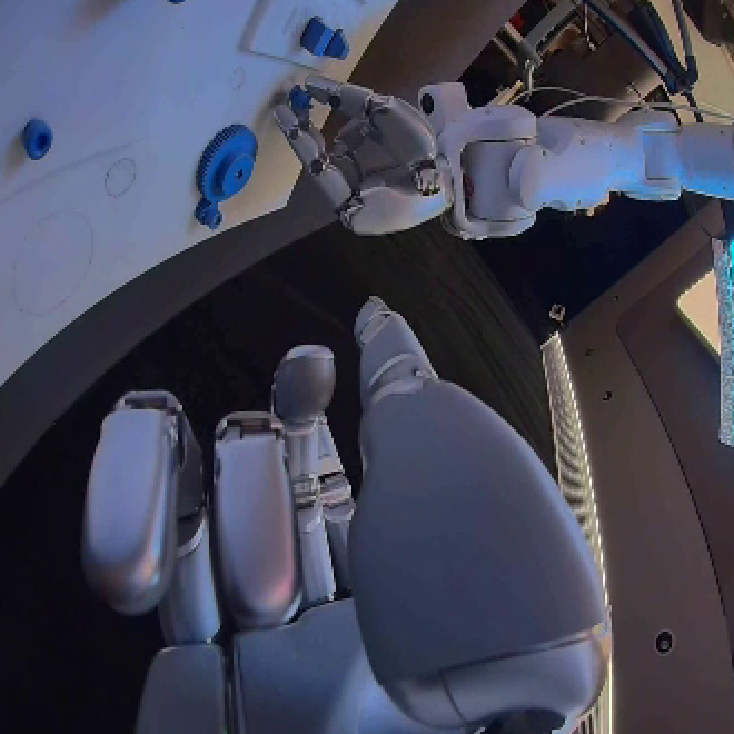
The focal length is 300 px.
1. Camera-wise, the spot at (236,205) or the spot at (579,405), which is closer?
spot at (236,205)
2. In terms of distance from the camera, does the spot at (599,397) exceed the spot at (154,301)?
yes
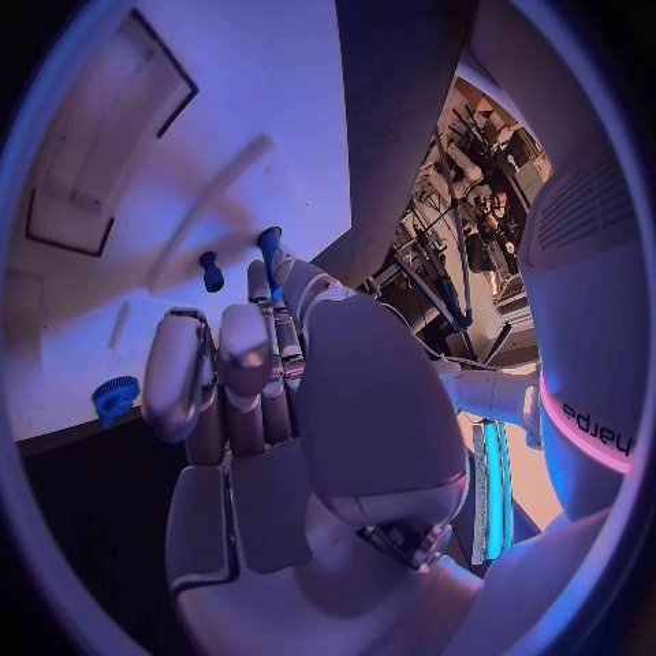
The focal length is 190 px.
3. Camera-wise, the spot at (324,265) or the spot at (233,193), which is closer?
spot at (233,193)
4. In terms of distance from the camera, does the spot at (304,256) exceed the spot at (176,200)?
yes
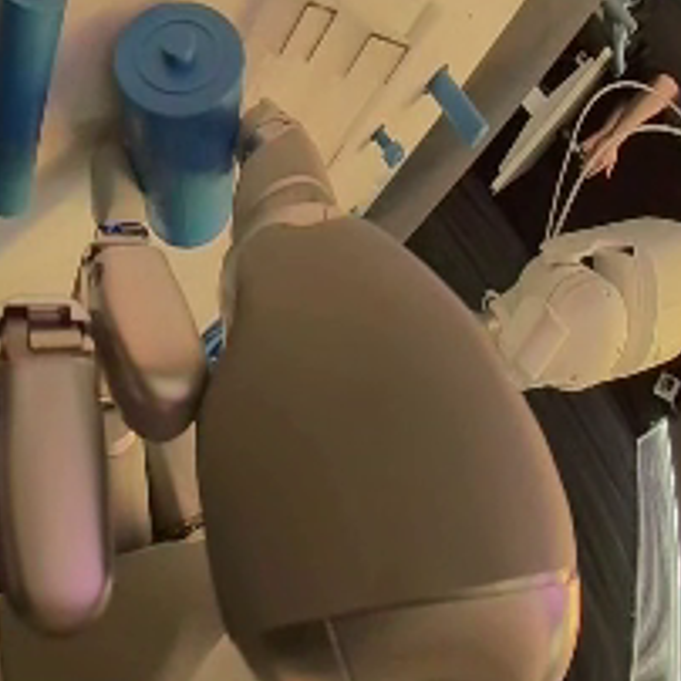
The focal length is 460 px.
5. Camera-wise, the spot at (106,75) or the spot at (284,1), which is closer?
spot at (106,75)
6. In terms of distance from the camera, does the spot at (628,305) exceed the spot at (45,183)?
yes
